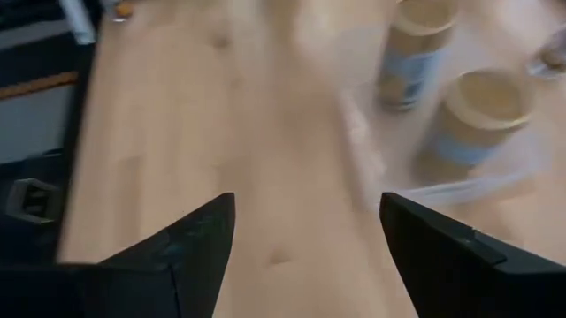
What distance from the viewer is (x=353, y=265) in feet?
0.90

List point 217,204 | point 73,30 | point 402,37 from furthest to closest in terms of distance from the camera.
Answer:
point 73,30
point 402,37
point 217,204

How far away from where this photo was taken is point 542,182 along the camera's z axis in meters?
0.29

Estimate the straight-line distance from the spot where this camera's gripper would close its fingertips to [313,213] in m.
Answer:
0.20

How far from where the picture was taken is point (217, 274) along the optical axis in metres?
0.09

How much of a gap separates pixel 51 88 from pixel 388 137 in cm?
51.6

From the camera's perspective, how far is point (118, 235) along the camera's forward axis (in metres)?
0.32

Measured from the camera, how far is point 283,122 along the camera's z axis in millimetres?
365

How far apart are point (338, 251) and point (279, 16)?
14.80 inches

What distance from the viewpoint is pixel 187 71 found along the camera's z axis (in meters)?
0.44

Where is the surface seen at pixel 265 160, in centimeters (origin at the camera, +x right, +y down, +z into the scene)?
(-1.9, 0.0, 34.3)

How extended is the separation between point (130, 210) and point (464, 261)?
350mm

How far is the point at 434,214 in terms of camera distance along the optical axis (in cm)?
8.4

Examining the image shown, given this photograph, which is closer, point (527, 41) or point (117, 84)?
point (527, 41)

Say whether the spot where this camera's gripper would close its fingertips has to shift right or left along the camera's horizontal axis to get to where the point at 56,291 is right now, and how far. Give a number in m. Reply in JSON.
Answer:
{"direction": "left", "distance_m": 0.039}

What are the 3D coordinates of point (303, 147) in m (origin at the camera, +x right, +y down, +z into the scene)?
(0.026, -0.014, 0.343)

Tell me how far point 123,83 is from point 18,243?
0.25 meters

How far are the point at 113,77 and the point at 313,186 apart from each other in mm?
368

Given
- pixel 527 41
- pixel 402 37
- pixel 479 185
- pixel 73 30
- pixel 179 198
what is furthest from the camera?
pixel 73 30

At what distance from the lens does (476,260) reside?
64 mm

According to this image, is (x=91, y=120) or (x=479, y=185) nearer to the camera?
(x=479, y=185)

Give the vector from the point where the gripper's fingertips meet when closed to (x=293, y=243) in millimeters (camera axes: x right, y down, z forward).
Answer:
(1, 66, 183)

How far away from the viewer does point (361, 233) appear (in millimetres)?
288

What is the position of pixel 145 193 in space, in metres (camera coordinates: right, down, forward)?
(-0.164, 0.041, 0.344)

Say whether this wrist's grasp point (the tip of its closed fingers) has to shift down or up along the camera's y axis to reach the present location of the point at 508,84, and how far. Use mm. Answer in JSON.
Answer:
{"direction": "up", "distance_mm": 75}

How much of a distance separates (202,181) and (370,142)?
0.20 meters

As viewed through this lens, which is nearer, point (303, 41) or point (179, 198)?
point (179, 198)
